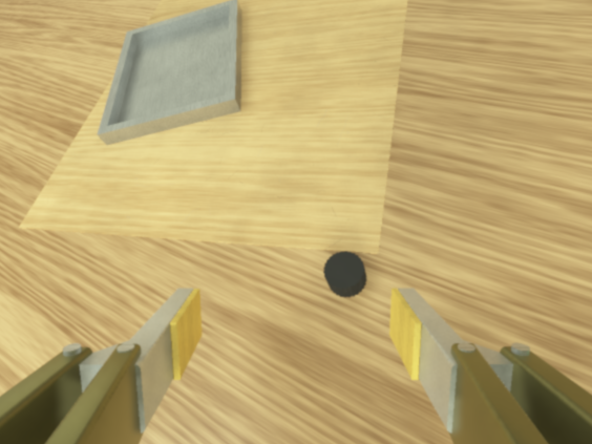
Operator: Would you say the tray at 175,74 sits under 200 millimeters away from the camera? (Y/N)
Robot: N
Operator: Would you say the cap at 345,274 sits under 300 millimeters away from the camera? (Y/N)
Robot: Y
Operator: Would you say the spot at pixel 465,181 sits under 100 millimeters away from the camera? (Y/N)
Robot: N
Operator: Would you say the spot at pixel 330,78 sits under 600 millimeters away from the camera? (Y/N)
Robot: Y
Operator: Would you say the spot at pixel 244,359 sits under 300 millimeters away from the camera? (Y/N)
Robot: Y
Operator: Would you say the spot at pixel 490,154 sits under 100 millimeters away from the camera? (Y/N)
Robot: N
